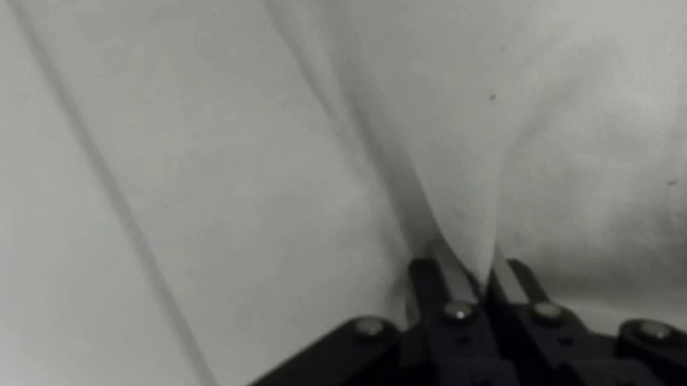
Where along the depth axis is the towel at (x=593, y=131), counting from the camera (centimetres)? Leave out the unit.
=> 15.7
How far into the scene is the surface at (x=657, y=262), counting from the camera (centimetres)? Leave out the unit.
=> 16.1
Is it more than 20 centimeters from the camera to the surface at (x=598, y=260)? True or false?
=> False.
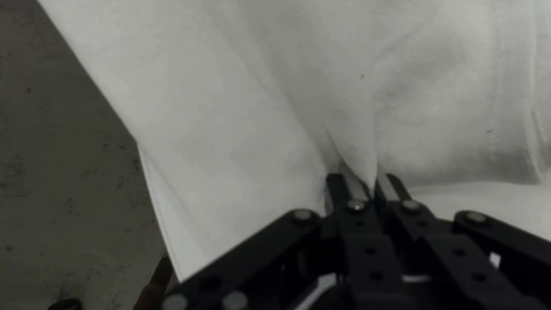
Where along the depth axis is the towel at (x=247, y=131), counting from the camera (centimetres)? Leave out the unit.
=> 16.5
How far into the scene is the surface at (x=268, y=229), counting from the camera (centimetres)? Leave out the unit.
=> 11.5
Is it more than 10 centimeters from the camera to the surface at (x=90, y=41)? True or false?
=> True.
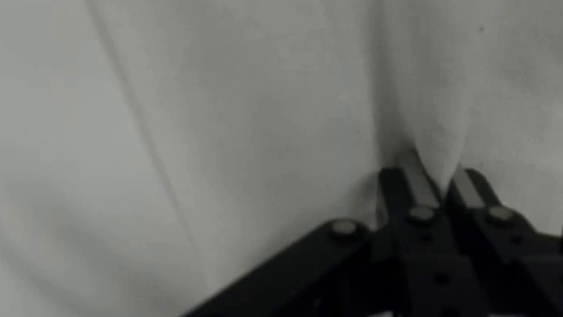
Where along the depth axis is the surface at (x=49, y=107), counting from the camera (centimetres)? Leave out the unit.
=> 16.5
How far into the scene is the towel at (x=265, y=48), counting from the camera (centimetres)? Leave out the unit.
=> 16.1
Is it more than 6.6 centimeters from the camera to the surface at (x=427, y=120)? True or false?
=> True.
